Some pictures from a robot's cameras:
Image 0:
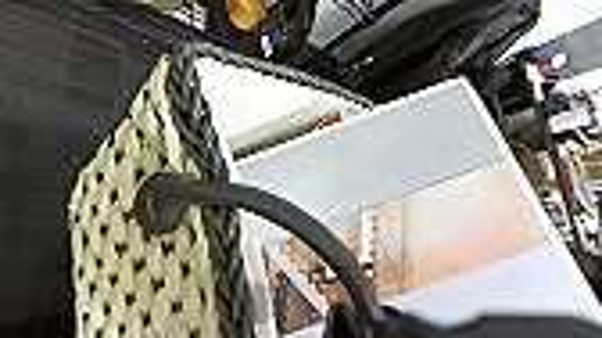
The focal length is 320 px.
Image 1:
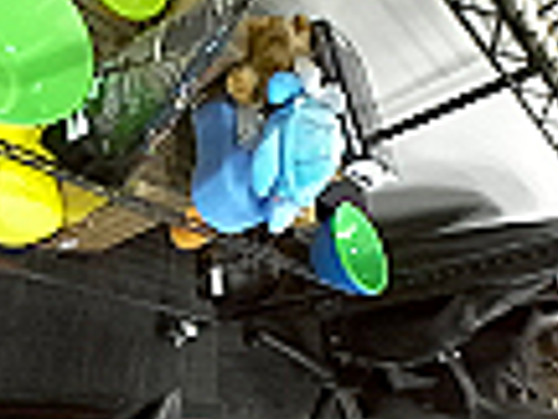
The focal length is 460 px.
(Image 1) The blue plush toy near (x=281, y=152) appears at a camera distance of 59.7 centimeters.
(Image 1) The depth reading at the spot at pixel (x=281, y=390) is 157.8 centimeters.
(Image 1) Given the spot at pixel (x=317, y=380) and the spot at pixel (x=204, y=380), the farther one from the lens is the spot at pixel (x=317, y=380).
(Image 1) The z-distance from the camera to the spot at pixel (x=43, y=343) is 99.5 centimeters.
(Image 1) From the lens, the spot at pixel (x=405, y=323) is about 121.5 centimeters away.
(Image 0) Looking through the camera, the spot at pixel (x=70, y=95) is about 68.1 centimeters away.
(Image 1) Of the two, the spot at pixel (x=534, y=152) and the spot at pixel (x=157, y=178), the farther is the spot at pixel (x=534, y=152).
